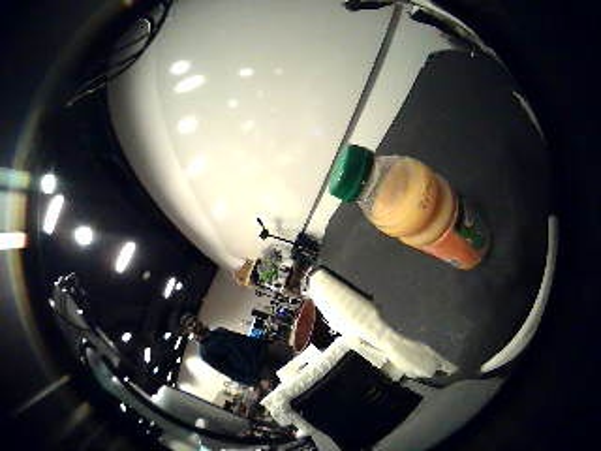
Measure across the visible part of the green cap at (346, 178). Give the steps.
True size ≈ 3.3 cm
Edge pixels: (338, 196), (362, 148)
Size in pixels = √((362 - 338)² + (196 - 148)²) = 54 px
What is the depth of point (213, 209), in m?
1.617
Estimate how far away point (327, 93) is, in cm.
45.1
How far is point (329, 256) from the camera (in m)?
0.707
